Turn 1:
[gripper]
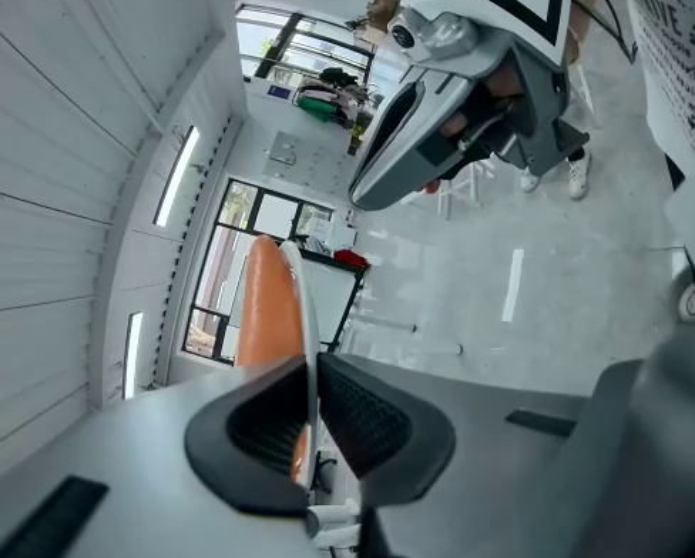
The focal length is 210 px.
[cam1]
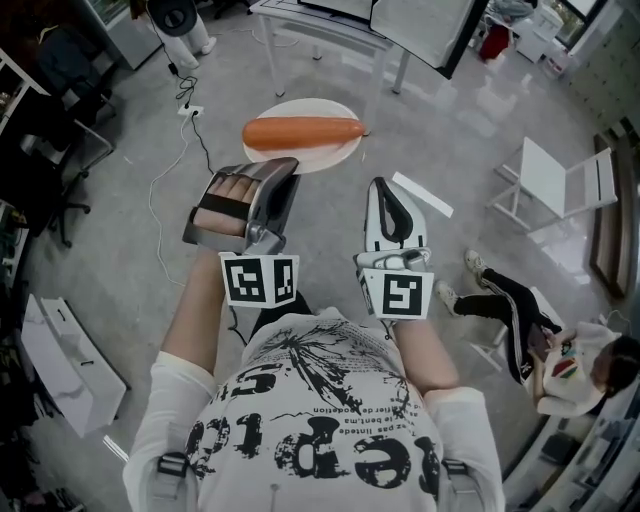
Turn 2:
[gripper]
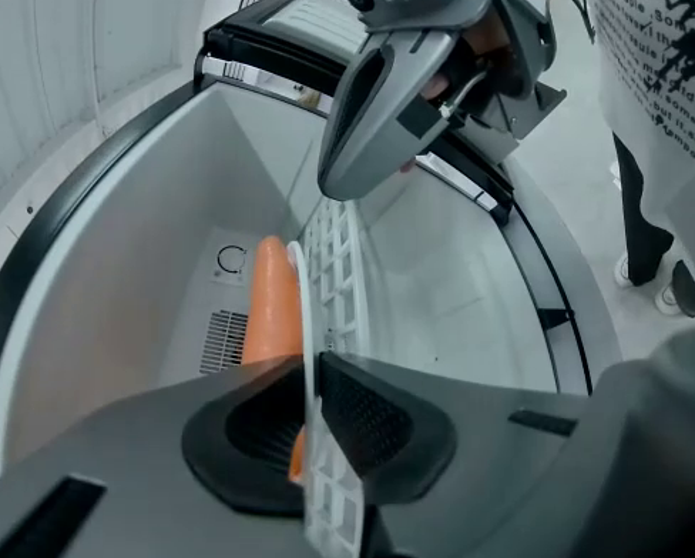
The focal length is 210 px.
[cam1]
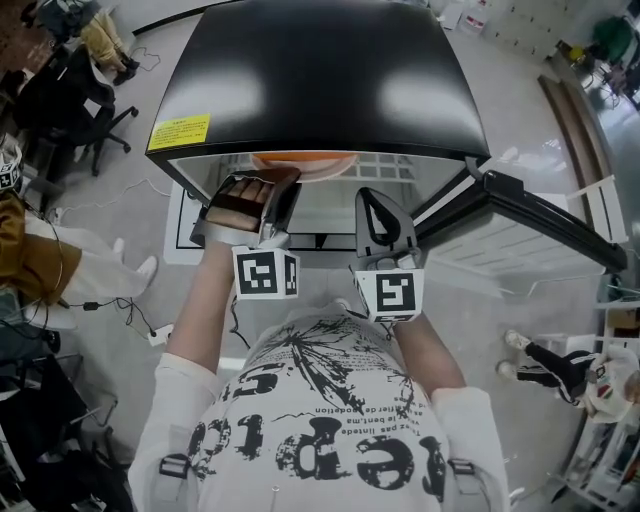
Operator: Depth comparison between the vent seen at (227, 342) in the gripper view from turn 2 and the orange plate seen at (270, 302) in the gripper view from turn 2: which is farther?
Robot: That's the vent.
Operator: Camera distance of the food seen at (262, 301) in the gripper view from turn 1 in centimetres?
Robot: Somewhere near 12 cm.
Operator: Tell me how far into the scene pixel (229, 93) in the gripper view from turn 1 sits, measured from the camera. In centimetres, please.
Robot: That's 256 cm.
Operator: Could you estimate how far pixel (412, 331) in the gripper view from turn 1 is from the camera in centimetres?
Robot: The depth is 183 cm.
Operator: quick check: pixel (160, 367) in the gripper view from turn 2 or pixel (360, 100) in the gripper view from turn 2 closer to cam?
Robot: It looks like pixel (360, 100) in the gripper view from turn 2 is nearer.
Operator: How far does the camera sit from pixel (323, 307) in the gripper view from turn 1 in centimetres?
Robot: Looks like 95 cm.
